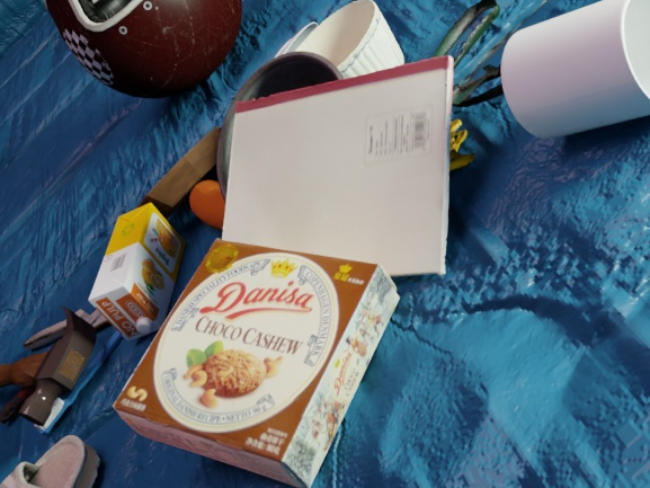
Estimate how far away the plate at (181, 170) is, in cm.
103.6
